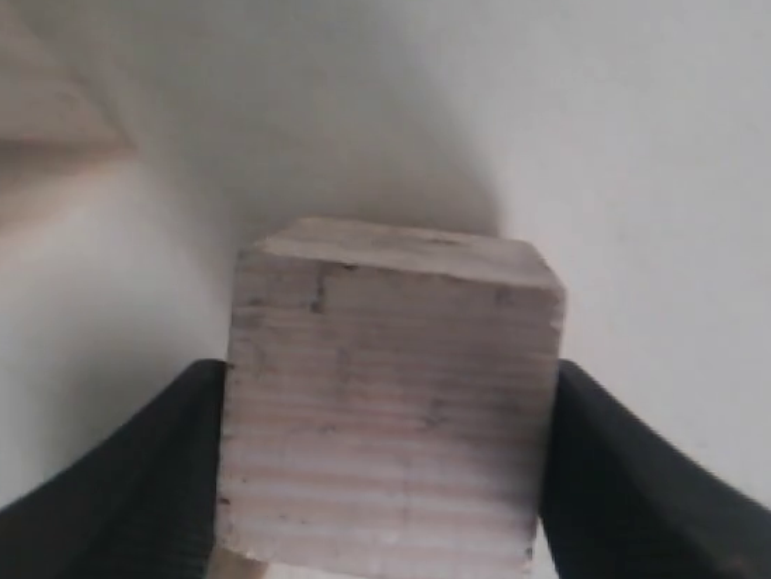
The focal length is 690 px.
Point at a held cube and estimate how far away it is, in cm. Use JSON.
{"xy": [393, 402], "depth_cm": 9.7}
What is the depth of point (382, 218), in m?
0.160
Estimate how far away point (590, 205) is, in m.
0.154
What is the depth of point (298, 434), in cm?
9.8
